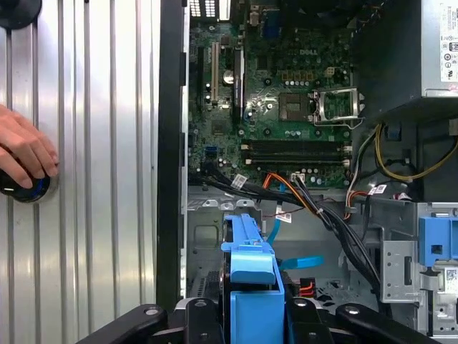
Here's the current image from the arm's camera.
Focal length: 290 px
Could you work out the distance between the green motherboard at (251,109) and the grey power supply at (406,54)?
Straight line: 199 mm.
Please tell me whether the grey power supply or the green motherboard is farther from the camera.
The green motherboard is further.
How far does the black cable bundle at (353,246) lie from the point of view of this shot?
It's 323 mm away.
